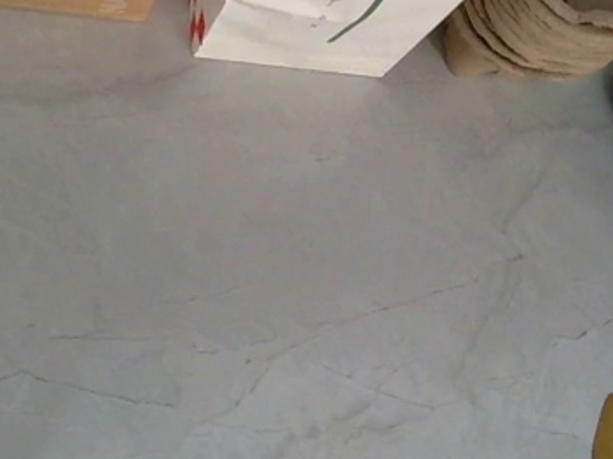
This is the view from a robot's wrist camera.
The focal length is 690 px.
Operator: camera-to-pixel x=327, y=150 minus camera-to-pixel x=149, y=191? A rough figure will do. Use a full sentence.
Robot: Along the depth axis, pixel x=327, y=150 lies beyond pixel x=149, y=191 by 5 cm.
Operator: When you look at this picture and think about how far things are from the camera, which would you say is nearer, pixel x=531, y=327 or pixel x=231, y=433? Use a full sentence.
Robot: Of pixel x=531, y=327 and pixel x=231, y=433, the shallower in depth is pixel x=231, y=433.
Operator: What's the camera's distance to pixel x=537, y=0? A rough figure will do. Tell me briefly.
Robot: The scene depth at pixel x=537, y=0 is 33 cm.
Operator: how far is it pixel x=231, y=433 to pixel x=149, y=191
A rough figure will do. Tell me briefly.
Robot: The 3D distance between pixel x=231, y=433 and pixel x=149, y=191 comes to 11 cm.
Operator: Checking: how far is pixel x=537, y=0 from pixel x=531, y=327? A rough figure will do. Use a full sentence.
Robot: The direct distance between pixel x=537, y=0 and pixel x=531, y=327 works out to 17 cm.
Operator: distance camera pixel x=591, y=54
A rough figure will do. Tell me briefly.
Robot: The camera sees pixel x=591, y=54 at a depth of 36 cm.
Operator: In the actual world, pixel x=327, y=150 is how far from pixel x=369, y=68? A rough figure will do. Use a full sentence.
Robot: The actual distance between pixel x=327, y=150 and pixel x=369, y=68 is close to 6 cm.
Operator: Let me know the depth of pixel x=369, y=68. A rough figure will do. Tell me briefly.
Robot: From the lens, pixel x=369, y=68 is about 37 cm away.
